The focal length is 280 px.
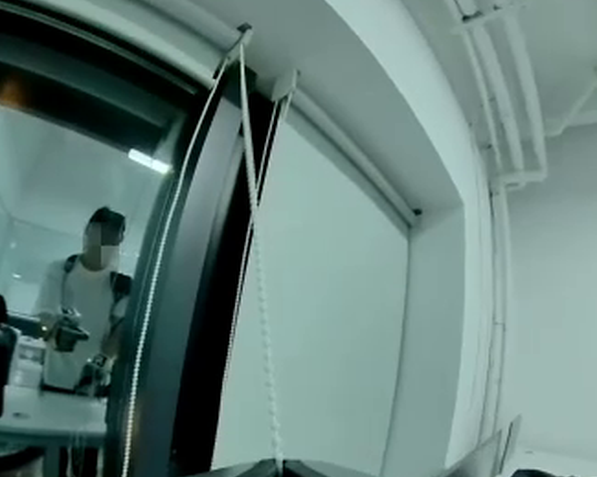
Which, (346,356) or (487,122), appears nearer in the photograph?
(346,356)

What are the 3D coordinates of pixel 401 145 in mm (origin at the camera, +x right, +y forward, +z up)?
(294, 818, 277)

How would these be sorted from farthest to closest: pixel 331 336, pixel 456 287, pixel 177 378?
1. pixel 456 287
2. pixel 331 336
3. pixel 177 378

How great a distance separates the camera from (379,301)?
0.821 metres

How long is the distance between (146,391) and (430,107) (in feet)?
3.571

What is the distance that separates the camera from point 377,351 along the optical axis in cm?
77.7

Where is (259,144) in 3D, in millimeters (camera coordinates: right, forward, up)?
(-80, 615, 206)

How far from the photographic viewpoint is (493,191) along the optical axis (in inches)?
77.31

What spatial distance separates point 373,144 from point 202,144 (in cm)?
50.4

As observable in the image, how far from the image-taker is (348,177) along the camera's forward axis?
0.815 m

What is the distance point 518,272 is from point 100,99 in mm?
2366

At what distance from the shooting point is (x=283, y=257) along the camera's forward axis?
0.568 meters

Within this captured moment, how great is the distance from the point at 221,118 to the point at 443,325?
0.864 metres

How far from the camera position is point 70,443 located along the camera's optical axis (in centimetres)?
56.7

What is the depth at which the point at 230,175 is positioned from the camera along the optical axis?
23.79 inches

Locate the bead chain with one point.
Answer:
[265, 327]

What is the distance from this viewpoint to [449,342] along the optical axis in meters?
0.805

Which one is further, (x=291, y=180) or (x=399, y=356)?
(x=399, y=356)
